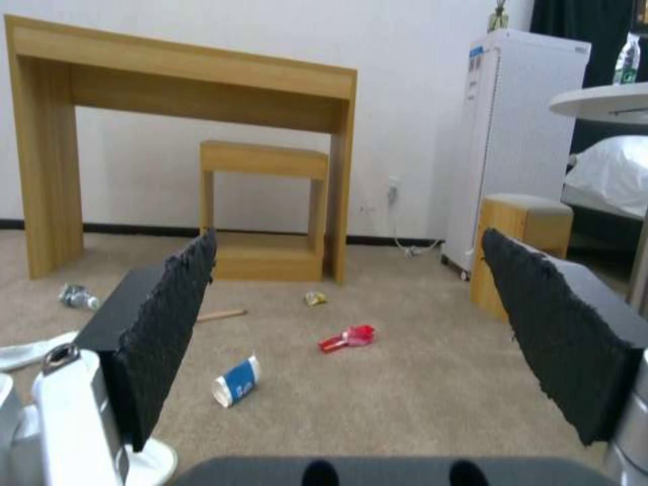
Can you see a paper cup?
Yes.
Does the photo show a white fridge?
Yes.
